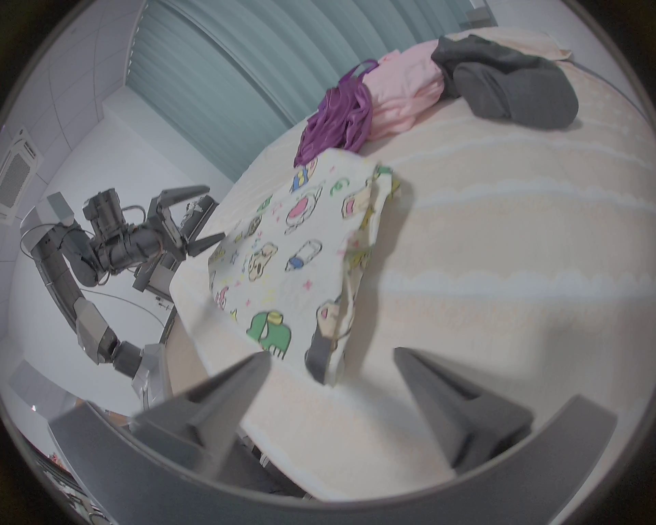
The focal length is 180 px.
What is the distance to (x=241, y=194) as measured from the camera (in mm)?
713

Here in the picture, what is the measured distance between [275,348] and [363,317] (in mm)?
72

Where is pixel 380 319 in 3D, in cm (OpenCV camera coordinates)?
(3.5, 3.8, 11.3)

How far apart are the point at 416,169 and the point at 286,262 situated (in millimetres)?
169

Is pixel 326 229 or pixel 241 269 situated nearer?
pixel 326 229

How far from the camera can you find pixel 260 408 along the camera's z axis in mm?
127

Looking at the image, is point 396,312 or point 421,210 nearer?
point 396,312

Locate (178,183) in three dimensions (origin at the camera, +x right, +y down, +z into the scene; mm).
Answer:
(-2174, -1170, 1968)

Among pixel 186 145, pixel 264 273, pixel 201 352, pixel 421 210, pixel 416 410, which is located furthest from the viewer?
pixel 186 145

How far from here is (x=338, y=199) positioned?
15.8cm

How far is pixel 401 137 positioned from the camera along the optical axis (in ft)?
0.706

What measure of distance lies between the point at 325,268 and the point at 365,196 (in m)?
0.068

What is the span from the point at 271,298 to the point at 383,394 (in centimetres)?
11.6

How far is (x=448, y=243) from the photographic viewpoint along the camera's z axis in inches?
4.33

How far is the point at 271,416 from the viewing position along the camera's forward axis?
11.7 cm

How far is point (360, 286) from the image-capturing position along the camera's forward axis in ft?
0.443

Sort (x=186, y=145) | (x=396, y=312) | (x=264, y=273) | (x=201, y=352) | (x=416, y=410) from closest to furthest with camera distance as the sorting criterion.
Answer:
(x=416, y=410), (x=396, y=312), (x=264, y=273), (x=201, y=352), (x=186, y=145)

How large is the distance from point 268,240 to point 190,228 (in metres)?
2.628

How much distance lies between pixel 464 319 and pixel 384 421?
0.074m

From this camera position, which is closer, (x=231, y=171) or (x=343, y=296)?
(x=343, y=296)

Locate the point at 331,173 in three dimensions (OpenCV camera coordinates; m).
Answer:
(0.004, -0.098, 0.181)

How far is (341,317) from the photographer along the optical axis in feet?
0.360

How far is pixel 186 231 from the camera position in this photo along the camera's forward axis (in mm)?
1995
